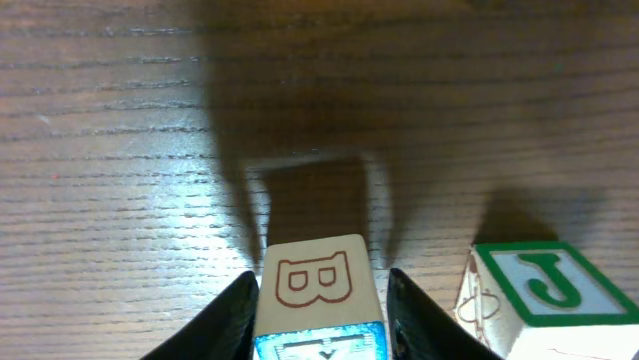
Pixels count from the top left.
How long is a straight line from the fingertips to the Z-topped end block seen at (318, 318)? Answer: About 2.2 cm
